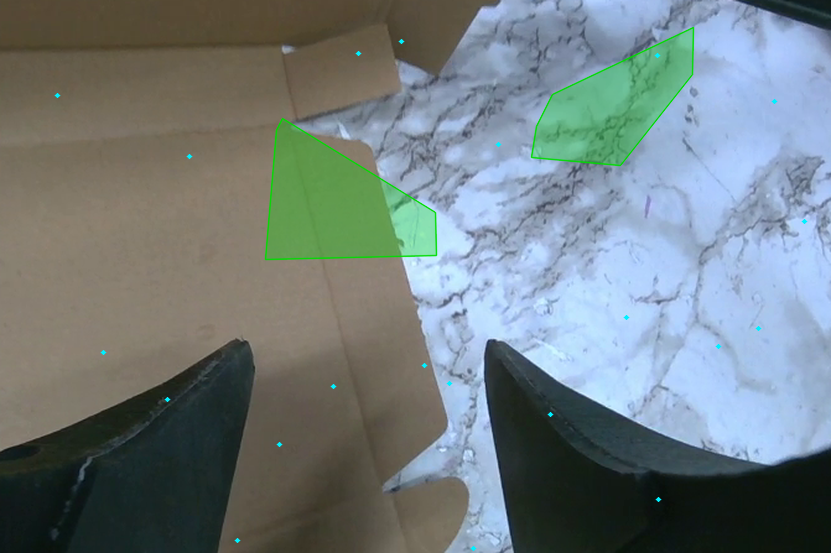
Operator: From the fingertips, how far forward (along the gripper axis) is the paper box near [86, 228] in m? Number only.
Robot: 0.037
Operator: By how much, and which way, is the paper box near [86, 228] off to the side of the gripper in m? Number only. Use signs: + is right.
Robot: -0.086
